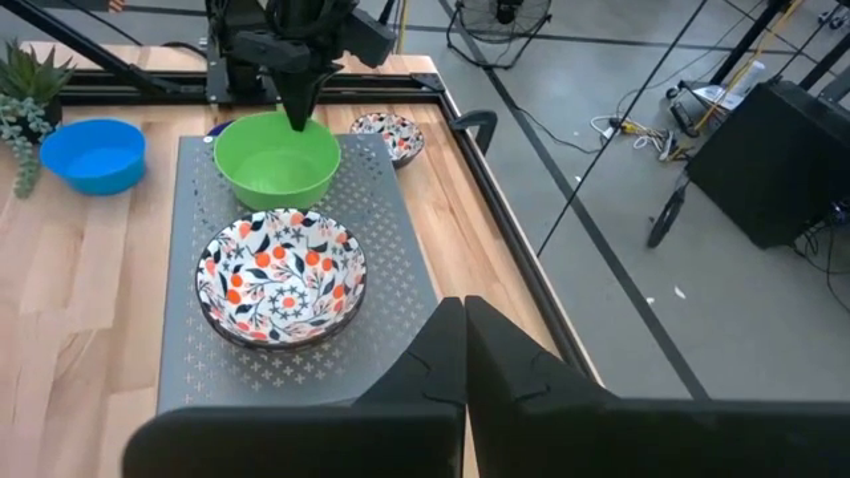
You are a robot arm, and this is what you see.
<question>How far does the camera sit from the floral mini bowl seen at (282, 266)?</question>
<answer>36.0 cm</answer>
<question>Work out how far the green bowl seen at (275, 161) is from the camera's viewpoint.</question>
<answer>46.6 cm</answer>
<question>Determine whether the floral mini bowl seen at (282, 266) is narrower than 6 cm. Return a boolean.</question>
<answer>False</answer>
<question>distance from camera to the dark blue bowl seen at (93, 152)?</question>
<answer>60.9 cm</answer>
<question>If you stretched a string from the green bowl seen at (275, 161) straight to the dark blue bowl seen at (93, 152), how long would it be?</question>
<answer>34.5 cm</answer>
